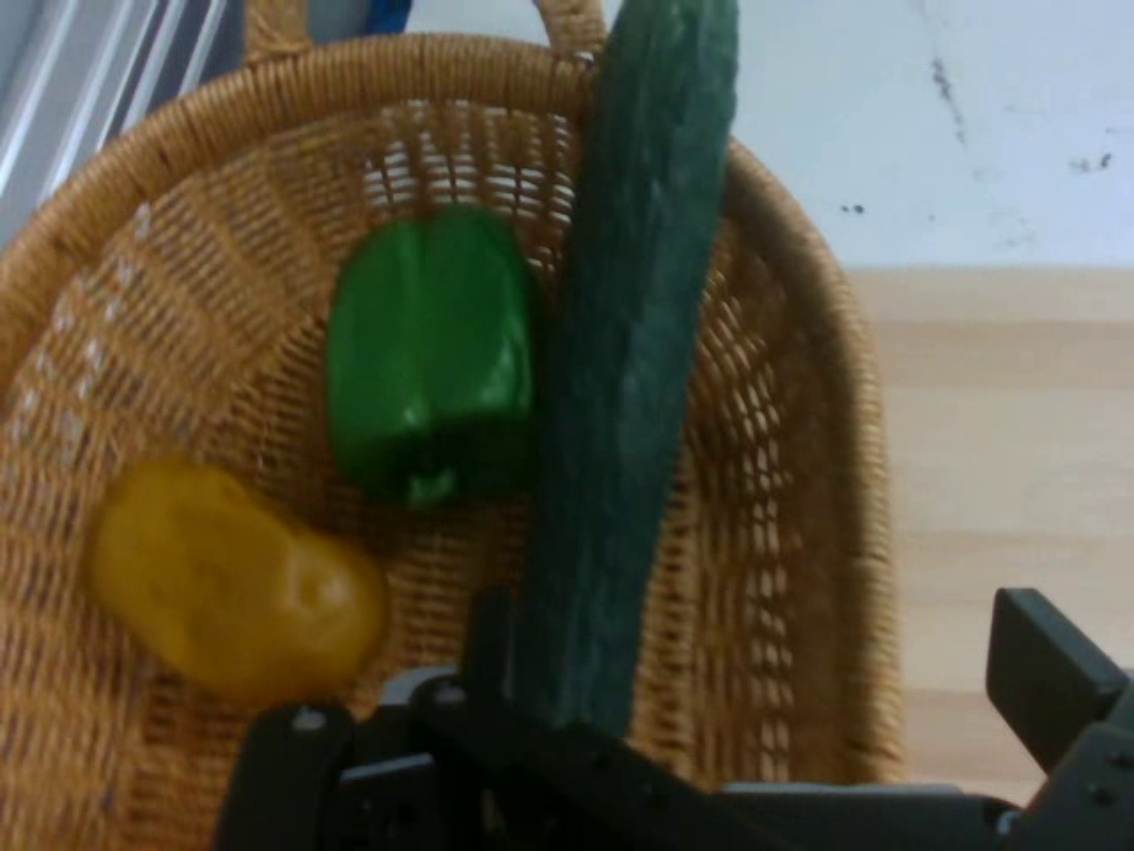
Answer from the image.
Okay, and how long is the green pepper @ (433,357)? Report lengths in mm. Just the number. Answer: 83
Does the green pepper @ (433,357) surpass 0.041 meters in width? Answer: yes
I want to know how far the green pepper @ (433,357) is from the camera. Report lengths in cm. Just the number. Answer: 28.8
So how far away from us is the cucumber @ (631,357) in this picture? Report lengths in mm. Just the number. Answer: 260
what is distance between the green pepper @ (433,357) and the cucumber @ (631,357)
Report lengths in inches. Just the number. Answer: 2.3
